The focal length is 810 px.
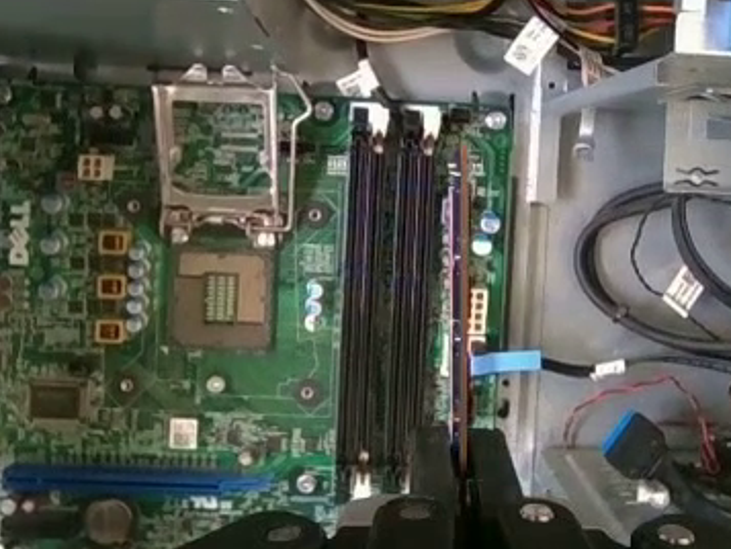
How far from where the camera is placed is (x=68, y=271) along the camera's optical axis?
339mm

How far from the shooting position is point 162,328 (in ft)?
1.124

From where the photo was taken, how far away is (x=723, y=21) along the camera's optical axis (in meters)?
0.187

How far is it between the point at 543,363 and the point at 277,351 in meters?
0.112

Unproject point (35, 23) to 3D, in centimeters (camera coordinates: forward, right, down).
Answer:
(23.9, -9.8, -7.5)

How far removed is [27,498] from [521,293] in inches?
8.81

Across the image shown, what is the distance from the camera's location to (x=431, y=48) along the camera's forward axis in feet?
1.108

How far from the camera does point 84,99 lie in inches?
12.98

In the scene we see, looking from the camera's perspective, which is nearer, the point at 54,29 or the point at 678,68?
the point at 678,68

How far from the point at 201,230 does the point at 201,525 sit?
0.125 metres

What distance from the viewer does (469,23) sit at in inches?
12.78

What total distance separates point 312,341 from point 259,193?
6.5cm

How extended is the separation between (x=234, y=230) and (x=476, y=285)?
102 mm

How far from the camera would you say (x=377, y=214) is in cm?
33.1

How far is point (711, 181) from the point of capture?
293mm

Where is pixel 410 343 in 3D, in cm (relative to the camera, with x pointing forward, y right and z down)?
(33.8, 1.9, 2.8)

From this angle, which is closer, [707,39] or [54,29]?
[707,39]

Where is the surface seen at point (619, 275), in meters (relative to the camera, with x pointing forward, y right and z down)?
(0.351, 0.111, 0.000)

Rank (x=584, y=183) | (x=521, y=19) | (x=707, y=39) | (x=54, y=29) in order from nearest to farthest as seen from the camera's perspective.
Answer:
(x=707, y=39) → (x=54, y=29) → (x=521, y=19) → (x=584, y=183)

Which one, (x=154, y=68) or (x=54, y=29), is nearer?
(x=54, y=29)

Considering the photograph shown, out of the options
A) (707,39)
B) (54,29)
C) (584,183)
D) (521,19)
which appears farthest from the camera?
(584,183)

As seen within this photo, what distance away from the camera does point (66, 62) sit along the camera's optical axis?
33.5 centimetres

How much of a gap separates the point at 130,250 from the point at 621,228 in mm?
208
